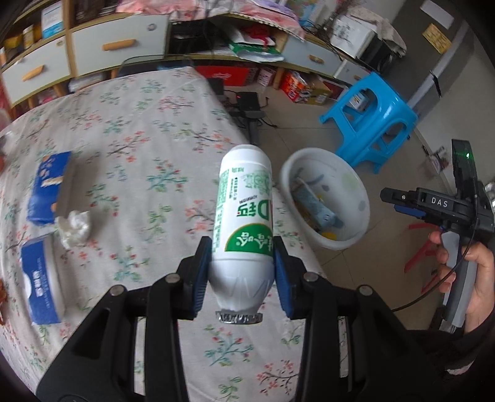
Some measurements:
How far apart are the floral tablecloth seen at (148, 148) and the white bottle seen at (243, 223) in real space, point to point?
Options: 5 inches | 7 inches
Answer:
7 inches
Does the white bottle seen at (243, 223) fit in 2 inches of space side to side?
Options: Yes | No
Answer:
Yes
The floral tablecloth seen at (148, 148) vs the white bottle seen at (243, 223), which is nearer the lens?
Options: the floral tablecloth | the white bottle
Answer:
the white bottle
